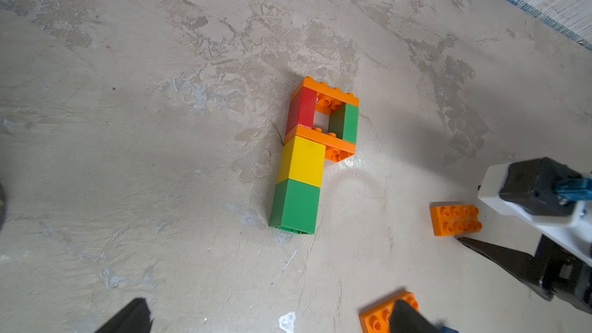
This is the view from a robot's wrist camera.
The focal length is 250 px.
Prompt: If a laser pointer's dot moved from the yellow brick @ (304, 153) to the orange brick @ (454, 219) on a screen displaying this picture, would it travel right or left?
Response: right

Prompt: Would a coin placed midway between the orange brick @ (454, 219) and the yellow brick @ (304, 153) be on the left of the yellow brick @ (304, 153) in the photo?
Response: no

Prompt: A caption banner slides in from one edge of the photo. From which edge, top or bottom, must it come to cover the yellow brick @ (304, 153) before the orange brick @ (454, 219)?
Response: top

